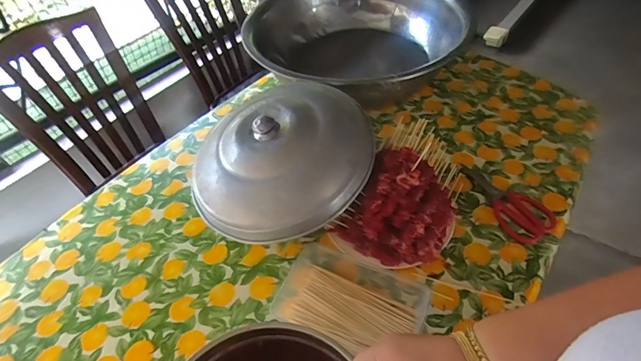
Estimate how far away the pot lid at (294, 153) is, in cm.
72.7
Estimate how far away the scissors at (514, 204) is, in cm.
78.6
